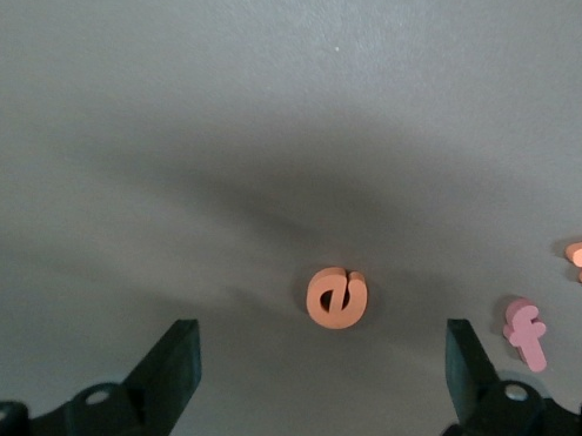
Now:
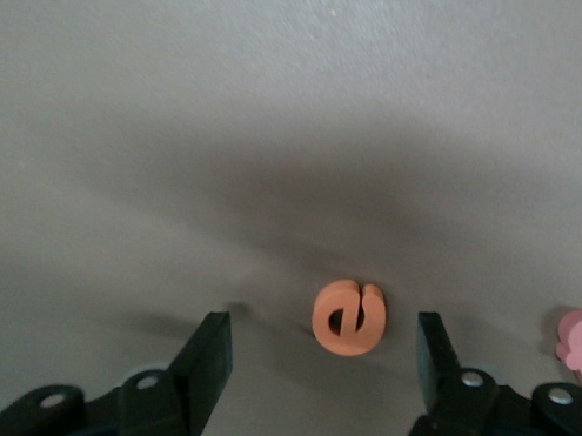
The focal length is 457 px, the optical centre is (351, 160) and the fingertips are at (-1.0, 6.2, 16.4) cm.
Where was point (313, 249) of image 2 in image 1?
[308, 240]
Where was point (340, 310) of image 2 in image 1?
[330, 291]
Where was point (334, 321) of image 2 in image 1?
[324, 300]
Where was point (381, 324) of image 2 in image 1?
[363, 304]
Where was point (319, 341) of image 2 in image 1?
[311, 316]
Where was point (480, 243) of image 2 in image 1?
[446, 241]
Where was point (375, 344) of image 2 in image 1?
[357, 320]
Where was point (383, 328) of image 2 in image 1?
[364, 307]
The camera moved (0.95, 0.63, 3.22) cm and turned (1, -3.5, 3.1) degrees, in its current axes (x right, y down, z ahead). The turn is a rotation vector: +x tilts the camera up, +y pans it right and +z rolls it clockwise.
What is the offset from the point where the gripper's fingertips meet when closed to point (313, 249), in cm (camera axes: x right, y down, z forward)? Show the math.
In image 1: (308, 240)
Lens distortion: small
With the camera's turn undone = (308, 240) rotated by (-1, 3.5, -3.1) degrees = (341, 249)
Shift in x = 341 - 313 = 28 px
Pixels from centre = 341 - 351 = -10 px
Depth = (focal length · move right - pixels from centre · move ahead) / shift = (457 · 0.95 - (-10) · 3.22) / 28 = (434.15 - (-32.2)) / 28 = 466.35 / 28 = 16.7 cm
Right of the camera = (x - centre x) · depth / focal length = (313 - 351) · 16.7 / 457 = -1.4 cm
Down from the camera = (y - centre y) · depth / focal length = (249 - 160) · 16.7 / 457 = 3.3 cm
Offset = (right, down, depth) - fingertips = (-1.4, 3.3, 16.7) - (-1.0, 6.2, 16.4) = (-0.4, -2.9, 0.3) cm
Between the fingers? no
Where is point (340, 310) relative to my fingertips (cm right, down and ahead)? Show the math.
In image 1: (330, 291)
Lens distortion: small
With the camera's turn undone = (330, 291) rotated by (-1, 3.5, -3.1) degrees = (365, 300)
Shift in x = 365 - 340 = 25 px
Pixels from centre = 365 - 351 = 14 px
Depth = (focal length · move right - pixels from centre · move ahead) / shift = (457 · 0.95 - 14 · 3.22) / 25 = (434.15 - 45.08) / 25 = 389.07 / 25 = 15.6 cm
Right of the camera = (x - centre x) · depth / focal length = (340 - 351) · 15.6 / 457 = -0.4 cm
Down from the camera = (y - centre y) · depth / focal length = (310 - 160) · 15.6 / 457 = 5.1 cm
Offset = (right, down, depth) - fingertips = (-0.4, 5.1, 15.6) - (-1.0, 6.2, 16.4) = (0.6, -1.1, -0.8) cm
Between the fingers? maybe
